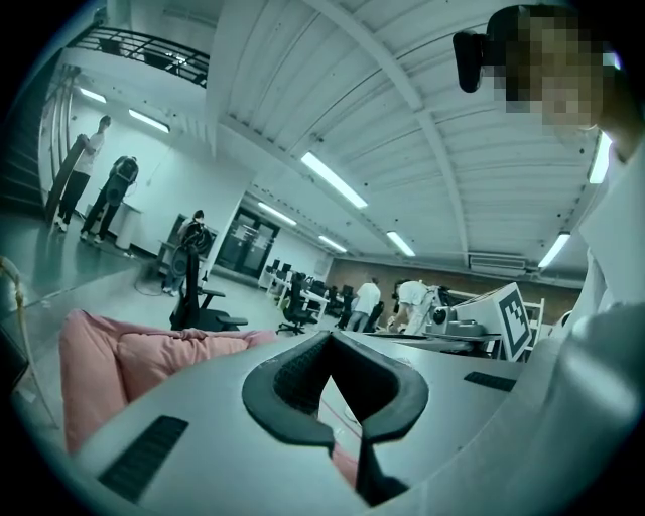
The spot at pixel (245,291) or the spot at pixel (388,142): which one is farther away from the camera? the spot at pixel (245,291)
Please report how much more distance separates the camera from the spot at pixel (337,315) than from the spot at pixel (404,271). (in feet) roughly 2.1 feet
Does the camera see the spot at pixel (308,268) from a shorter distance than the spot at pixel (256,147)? no
